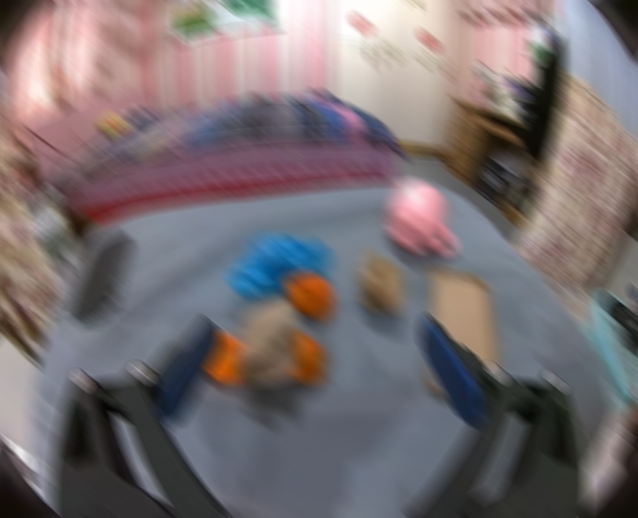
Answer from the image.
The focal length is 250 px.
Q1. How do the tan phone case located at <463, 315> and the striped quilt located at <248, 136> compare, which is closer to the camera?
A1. the tan phone case

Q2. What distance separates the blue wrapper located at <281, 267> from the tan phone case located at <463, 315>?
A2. around 19.1 cm

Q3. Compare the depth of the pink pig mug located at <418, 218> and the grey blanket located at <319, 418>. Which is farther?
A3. the pink pig mug

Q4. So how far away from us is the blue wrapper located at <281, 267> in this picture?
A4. around 23.2 cm

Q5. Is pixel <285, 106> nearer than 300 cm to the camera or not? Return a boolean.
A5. true

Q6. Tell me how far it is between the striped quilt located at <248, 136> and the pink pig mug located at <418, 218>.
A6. around 96.7 cm

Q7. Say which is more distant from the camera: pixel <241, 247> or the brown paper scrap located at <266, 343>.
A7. pixel <241, 247>

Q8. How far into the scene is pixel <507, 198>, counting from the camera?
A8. around 143.3 cm

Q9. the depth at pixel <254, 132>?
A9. around 99.3 cm

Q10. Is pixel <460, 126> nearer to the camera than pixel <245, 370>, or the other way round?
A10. pixel <245, 370>

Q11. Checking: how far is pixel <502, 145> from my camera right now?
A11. around 151.8 cm

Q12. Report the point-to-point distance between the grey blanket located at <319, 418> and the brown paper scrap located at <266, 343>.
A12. around 7.1 cm

